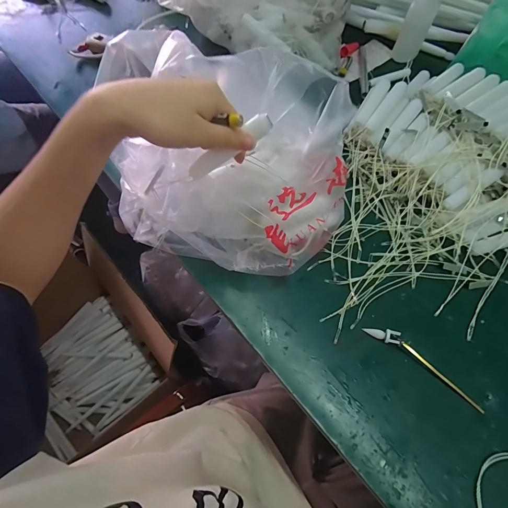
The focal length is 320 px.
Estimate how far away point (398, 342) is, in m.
0.335
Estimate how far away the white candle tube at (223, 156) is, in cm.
30.1
